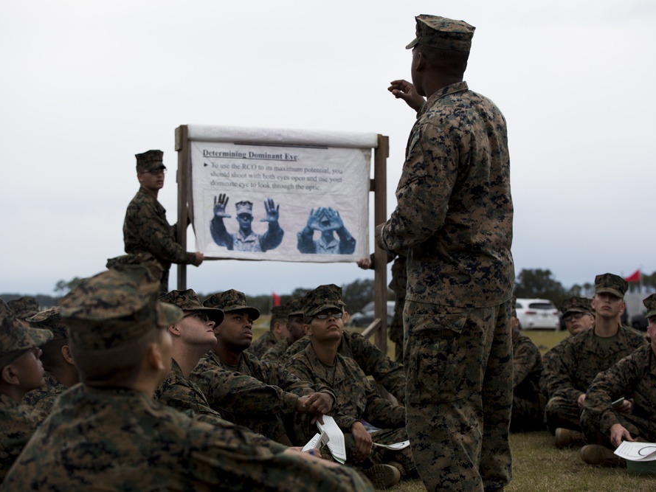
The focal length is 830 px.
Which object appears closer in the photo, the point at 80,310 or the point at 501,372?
the point at 80,310

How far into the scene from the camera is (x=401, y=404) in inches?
299

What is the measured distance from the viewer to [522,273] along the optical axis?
202 ft

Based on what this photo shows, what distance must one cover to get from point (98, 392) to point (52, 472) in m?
0.25

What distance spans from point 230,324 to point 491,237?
8.06ft

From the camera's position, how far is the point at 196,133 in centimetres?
813

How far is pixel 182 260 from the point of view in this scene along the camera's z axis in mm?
8027

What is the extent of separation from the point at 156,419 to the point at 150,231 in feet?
19.0

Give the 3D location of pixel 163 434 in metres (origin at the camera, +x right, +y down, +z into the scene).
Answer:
(-0.47, 0.54, 2.37)

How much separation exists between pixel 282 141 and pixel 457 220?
14.5 feet

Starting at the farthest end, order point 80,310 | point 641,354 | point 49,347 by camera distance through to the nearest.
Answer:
point 641,354 > point 49,347 > point 80,310

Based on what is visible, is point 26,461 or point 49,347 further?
point 49,347

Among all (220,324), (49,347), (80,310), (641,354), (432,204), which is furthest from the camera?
(641,354)

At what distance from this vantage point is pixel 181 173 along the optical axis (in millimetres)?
8153

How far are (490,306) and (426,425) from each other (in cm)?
67

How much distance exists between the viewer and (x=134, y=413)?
7.82 ft

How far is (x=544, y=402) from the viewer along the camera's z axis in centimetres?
938

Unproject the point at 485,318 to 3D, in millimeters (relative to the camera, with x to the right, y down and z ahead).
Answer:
(776, 357, 4065)

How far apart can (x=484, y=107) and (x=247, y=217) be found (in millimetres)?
4296

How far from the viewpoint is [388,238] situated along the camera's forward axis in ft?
13.5

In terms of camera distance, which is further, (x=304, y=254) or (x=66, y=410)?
(x=304, y=254)

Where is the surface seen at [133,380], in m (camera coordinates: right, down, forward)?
(-0.57, 0.40, 2.43)

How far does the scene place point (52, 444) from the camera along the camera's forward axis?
7.81 feet
